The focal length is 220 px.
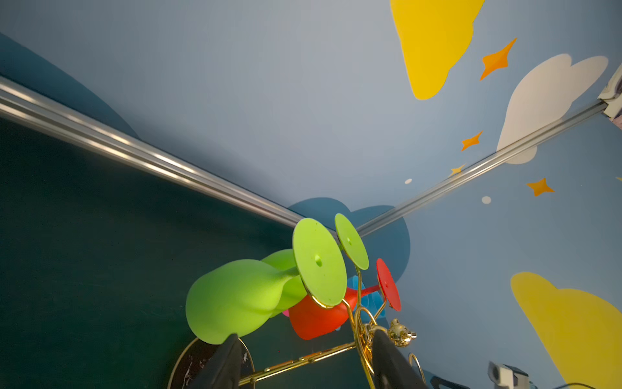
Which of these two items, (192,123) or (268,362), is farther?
(268,362)

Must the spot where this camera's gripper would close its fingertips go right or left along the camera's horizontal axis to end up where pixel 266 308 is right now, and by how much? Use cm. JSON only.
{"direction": "left", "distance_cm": 3.9}

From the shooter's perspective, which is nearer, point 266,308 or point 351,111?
point 266,308

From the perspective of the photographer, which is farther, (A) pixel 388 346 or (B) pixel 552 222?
(B) pixel 552 222

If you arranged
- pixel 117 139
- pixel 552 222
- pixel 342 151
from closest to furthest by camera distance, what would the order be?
pixel 117 139
pixel 342 151
pixel 552 222

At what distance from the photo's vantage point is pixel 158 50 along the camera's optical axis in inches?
11.15

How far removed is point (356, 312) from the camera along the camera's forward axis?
23.3 centimetres

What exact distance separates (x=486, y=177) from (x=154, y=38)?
953 mm

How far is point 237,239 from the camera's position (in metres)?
0.529

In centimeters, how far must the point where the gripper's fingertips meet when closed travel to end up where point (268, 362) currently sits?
44.1

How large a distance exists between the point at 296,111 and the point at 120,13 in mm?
250

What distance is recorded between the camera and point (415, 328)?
787 mm

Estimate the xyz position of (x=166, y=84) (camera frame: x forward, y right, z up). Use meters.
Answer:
(0.317, -0.204, 0.179)

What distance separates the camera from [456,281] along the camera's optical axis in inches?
29.44

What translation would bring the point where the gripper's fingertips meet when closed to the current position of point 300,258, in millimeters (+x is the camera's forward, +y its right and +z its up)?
(75, -4, 20)

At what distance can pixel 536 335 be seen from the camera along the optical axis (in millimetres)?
615

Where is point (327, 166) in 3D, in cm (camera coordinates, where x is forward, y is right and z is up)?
(56.7, 5.5, 12.0)

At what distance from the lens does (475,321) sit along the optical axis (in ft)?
2.286

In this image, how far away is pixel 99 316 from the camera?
0.281 meters

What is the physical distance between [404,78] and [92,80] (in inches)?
19.17

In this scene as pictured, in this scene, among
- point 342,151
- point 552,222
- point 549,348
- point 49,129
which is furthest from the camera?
point 552,222

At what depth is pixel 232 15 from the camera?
10.73 inches

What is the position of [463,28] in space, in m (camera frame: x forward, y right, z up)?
(0.355, 0.255, 0.285)

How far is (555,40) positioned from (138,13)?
2.273 feet

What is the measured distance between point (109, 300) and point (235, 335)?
31.2 centimetres

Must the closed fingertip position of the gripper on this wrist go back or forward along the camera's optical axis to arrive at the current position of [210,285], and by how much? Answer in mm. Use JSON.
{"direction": "forward", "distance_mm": 138}

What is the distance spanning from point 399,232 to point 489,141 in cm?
39.6
